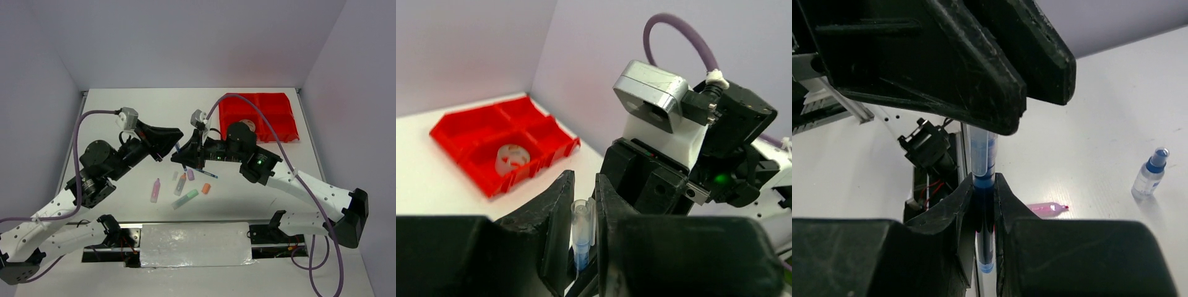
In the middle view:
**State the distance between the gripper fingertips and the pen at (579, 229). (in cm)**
3.1cm from the fingertips.

